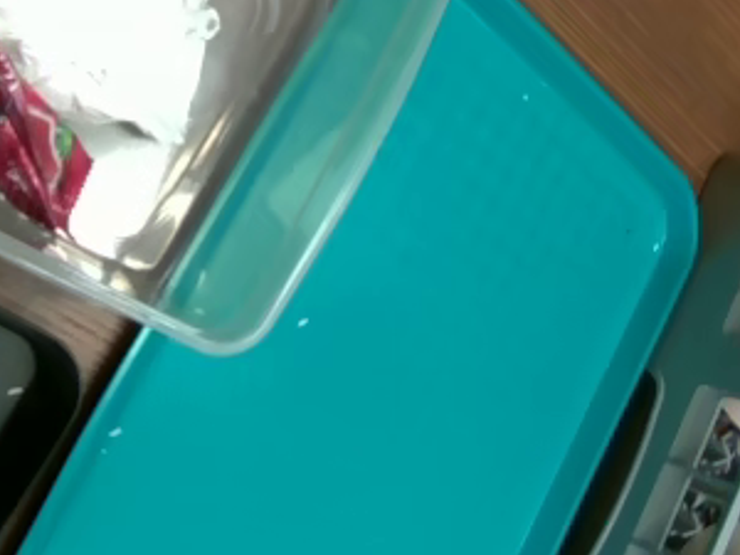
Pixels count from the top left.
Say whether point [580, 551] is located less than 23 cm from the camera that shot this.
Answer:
no
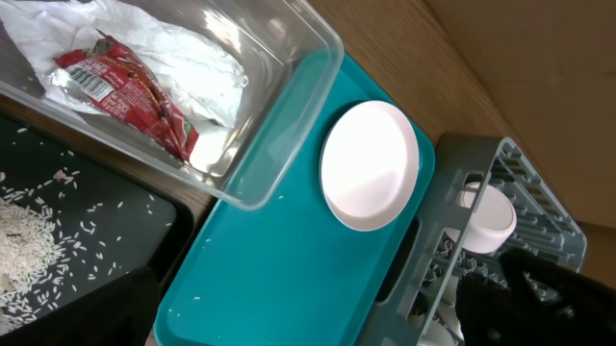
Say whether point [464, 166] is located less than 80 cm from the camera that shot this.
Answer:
yes
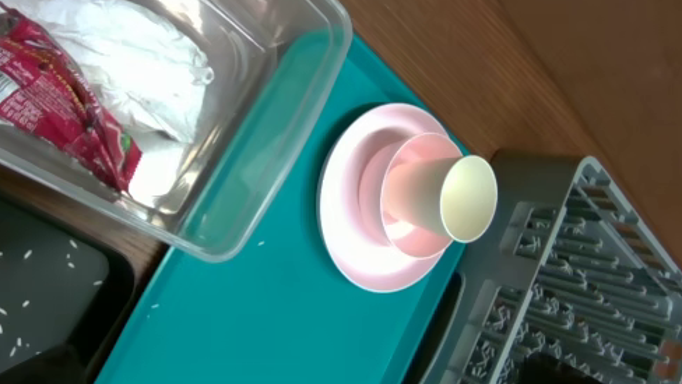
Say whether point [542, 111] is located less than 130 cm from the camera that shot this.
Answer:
yes
